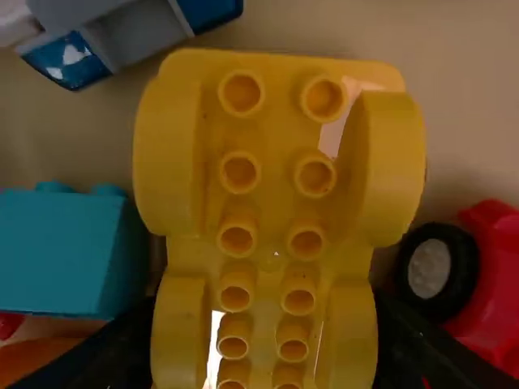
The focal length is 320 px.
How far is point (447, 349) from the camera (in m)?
0.062
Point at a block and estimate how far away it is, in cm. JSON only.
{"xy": [60, 252], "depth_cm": 7.7}
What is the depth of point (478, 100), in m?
0.086
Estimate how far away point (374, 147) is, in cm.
5.9
